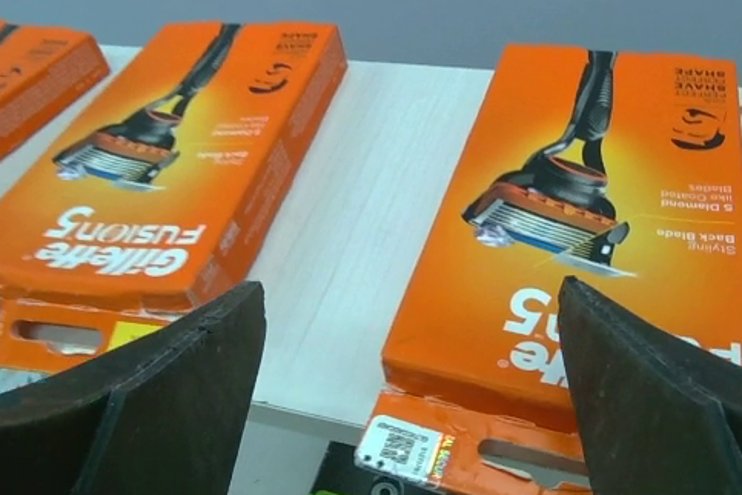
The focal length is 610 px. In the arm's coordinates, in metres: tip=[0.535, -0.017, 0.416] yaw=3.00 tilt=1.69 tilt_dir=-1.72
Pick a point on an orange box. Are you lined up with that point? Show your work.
Orange box: at (142, 217)
Where the gripper would land, going straight down: (420, 357)
Gap right in the image ≈ -0.102 m
Gap up in the image ≈ 0.064 m
Image right, in the arm's axes = (cos(yaw), sin(yaw)) = (cos(3.00), sin(3.00)) = (-0.990, 0.141)
Image up, in the arm's axes = (-sin(yaw), cos(yaw)) = (-0.141, -0.990)
Move = gap right × image right + gap up × image up = -0.102 × (-0.990, 0.141) + 0.064 × (-0.141, -0.990) = (0.092, -0.078) m
New position = tip + move = (0.535, -0.017) + (0.092, -0.078) = (0.627, -0.095) m
Distance to move = √(0.092² + (-0.078)²) = 0.121 m
Lined up (within 0.02 m)? 0.121 ≥ 0.02, so no
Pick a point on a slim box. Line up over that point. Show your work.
Slim box: at (2, 79)
Where the gripper would land, going straight down: (420, 357)
Gap right in the image ≈ -0.211 m
Gap up in the image ≈ 0.171 m
Image right, in the arm's axes = (cos(yaw), sin(yaw)) = (cos(3.00), sin(3.00)) = (-0.990, 0.141)
Image up, in the arm's axes = (-sin(yaw), cos(yaw)) = (-0.141, -0.990)
Move = gap right × image right + gap up × image up = -0.211 × (-0.990, 0.141) + 0.171 × (-0.141, -0.990) = (0.185, -0.199) m
New position = tip + move = (0.535, -0.017) + (0.185, -0.199) = (0.720, -0.216) m
Distance to move = √(0.185² + (-0.199)²) = 0.272 m
Lined up to begin with (within 0.02 m)? 0.272 ≥ 0.02, so no
